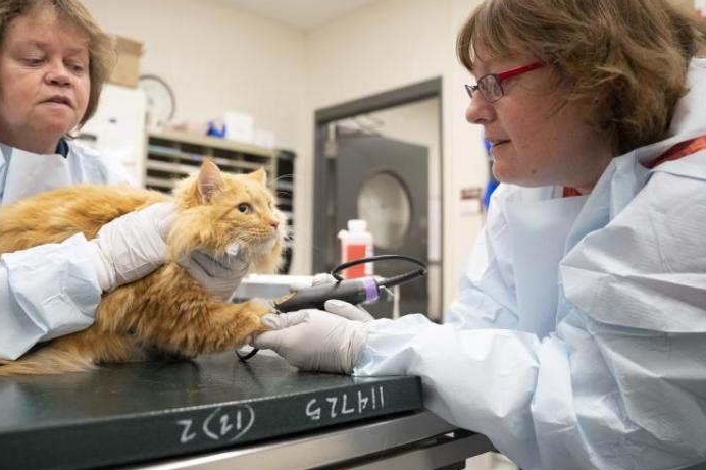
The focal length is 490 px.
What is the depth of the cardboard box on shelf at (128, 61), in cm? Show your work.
Endpoints: (126, 37), (127, 87)
Physical size: about 32.7 cm
Size in pixels = sqrt((127 - 126)^2 + (87 - 37)^2) = 50 px
Distance = focal length * physical size / size in pixels = 490 * 32.7 / 50 = 320.5 cm
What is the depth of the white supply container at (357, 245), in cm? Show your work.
Endpoints: (353, 219), (360, 277)
Physical size: about 21.2 cm
Size in pixels = sqrt((360 - 353)^2 + (277 - 219)^2) = 58 px
Distance = focal length * physical size / size in pixels = 490 * 21.2 / 58 = 179.1 cm
